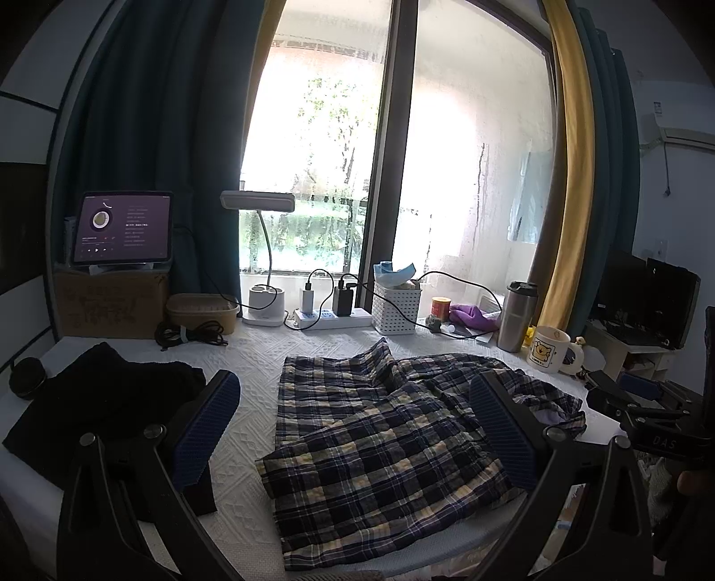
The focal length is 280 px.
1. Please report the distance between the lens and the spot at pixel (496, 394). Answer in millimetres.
85 millimetres
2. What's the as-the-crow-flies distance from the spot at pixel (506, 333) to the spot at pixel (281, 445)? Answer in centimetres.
56.5 centimetres
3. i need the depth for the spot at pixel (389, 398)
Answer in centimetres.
33.4 centimetres
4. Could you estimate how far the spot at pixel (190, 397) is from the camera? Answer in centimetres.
30.9 centimetres
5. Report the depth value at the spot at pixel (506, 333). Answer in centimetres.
59.4 centimetres
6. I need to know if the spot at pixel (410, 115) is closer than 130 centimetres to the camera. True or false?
true
